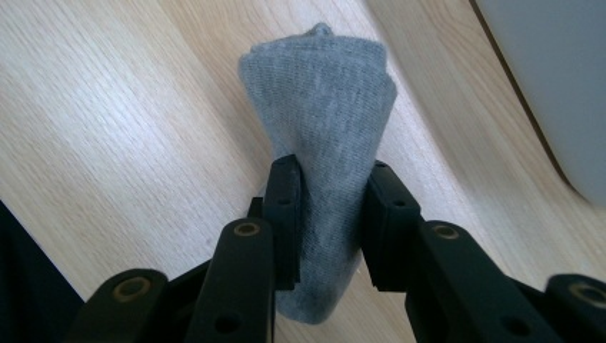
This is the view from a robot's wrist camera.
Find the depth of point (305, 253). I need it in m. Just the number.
0.088

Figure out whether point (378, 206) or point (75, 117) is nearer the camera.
point (378, 206)

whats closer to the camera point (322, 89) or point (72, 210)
point (322, 89)

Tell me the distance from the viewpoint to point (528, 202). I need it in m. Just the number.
0.140

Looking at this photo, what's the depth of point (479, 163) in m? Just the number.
0.137

